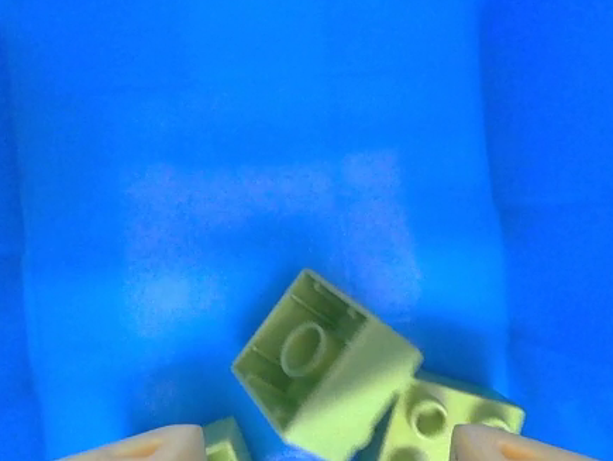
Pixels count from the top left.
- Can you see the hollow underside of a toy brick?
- Yes, near the lower middle.
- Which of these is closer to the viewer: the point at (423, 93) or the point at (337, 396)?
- The point at (337, 396)
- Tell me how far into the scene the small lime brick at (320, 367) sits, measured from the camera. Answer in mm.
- Around 120mm
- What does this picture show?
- It shows a few yellow-green toy building bricks on a bright blue surface, with two gripper fingertips poking in at the bottom edge.
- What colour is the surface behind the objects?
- The surface is bright blue.
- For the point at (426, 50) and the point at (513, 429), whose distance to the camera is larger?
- The point at (426, 50)
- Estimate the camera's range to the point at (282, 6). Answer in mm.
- Around 148mm
